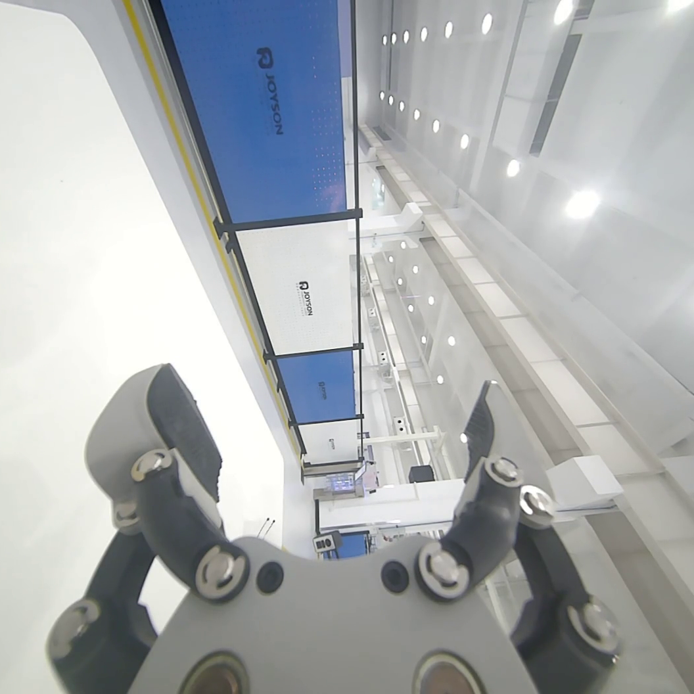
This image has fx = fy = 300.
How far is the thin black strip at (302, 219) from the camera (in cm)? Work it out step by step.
Physical span ~ 101.5 cm
Edge pixels: (218, 229), (362, 212)
Span in pixels = sqrt((362 - 218)**2 + (229 - 212)**2) = 145 px
Distance = focal length * physical span / span in pixels = 300 * 101.5 / 145 = 210.0 cm
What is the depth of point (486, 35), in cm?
337.2
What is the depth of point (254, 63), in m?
1.63
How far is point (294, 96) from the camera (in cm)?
174.6
